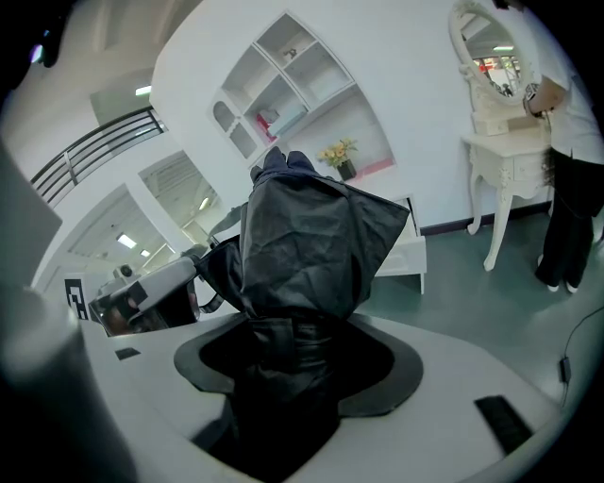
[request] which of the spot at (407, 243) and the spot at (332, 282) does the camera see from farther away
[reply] The spot at (407, 243)
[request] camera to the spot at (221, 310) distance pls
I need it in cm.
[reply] 109 cm
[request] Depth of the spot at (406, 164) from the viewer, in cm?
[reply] 72 cm
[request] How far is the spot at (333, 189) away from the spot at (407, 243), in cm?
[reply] 37 cm
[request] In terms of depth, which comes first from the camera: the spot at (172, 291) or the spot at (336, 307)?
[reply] The spot at (336, 307)
